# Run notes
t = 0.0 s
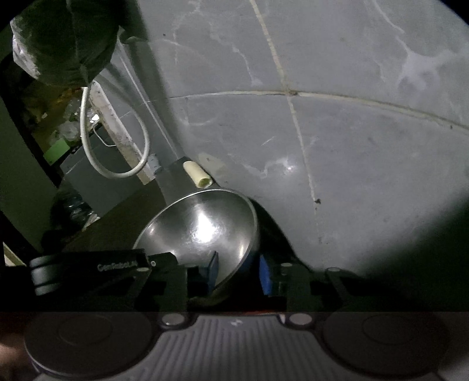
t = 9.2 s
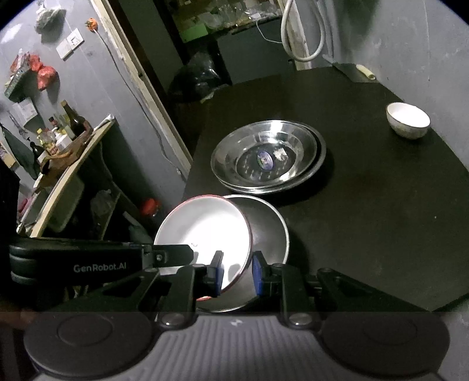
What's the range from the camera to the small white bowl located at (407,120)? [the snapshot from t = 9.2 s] 27.1cm
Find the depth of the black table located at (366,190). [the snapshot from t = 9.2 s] 24.9cm
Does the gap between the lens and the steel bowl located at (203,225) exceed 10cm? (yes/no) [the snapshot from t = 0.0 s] yes
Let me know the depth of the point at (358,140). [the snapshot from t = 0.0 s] 5.4cm
